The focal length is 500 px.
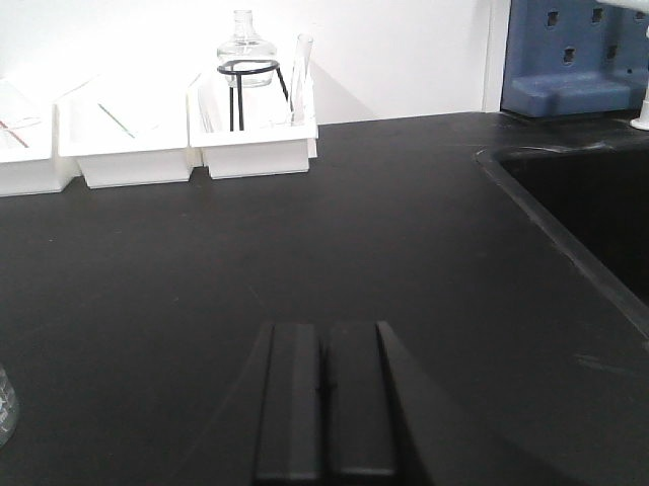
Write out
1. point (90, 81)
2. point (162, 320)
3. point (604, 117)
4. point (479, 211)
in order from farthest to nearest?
1. point (604, 117)
2. point (90, 81)
3. point (479, 211)
4. point (162, 320)

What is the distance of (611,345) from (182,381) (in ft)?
0.955

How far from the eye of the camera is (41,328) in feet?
1.301

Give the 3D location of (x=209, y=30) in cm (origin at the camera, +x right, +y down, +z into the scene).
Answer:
(-17.7, -29.8, 76.4)

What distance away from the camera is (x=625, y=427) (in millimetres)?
285

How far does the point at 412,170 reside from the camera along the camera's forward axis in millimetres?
641

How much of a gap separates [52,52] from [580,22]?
2.622ft

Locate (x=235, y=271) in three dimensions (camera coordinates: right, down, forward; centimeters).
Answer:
(-8.2, 4.1, 45.4)

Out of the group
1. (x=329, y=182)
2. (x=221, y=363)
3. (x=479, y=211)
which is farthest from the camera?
(x=329, y=182)

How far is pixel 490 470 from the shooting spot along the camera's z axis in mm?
64

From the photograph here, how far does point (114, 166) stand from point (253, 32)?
0.805 feet

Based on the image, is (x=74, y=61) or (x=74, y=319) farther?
(x=74, y=61)

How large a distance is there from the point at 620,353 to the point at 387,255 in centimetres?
19.6

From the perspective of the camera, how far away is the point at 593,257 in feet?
1.440

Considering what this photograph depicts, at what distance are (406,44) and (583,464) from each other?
0.671m

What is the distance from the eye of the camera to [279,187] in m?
0.618

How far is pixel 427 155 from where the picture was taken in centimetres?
68.8

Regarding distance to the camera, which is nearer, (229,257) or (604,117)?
(229,257)

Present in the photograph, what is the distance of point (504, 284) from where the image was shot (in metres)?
0.412

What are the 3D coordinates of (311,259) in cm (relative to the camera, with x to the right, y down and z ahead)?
(-1.3, 3.1, 46.4)

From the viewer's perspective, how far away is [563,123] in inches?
29.78

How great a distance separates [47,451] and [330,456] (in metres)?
0.288

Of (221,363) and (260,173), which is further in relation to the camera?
(260,173)
